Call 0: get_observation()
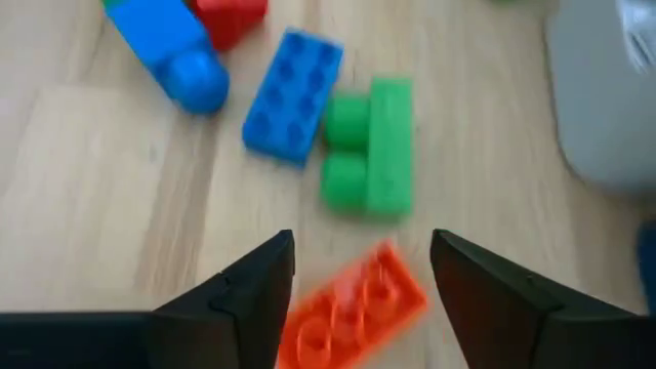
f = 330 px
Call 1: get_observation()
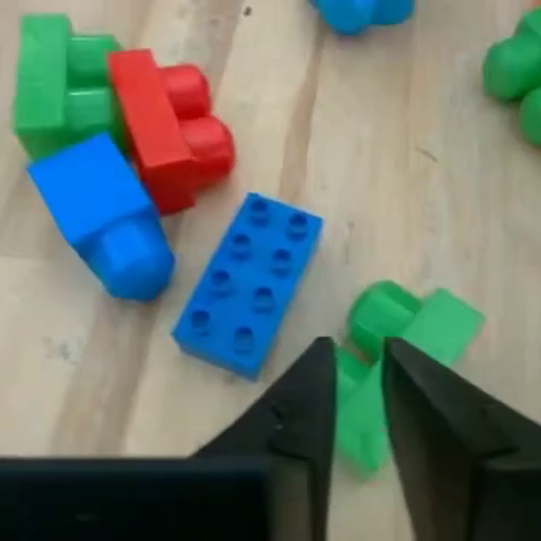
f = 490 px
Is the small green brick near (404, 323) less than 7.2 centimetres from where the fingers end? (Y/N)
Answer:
Y
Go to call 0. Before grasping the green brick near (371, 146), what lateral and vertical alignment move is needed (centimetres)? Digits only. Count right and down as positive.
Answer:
[+0.7, -2.2]
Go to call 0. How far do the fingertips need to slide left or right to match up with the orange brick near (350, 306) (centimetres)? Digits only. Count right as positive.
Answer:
-0.2
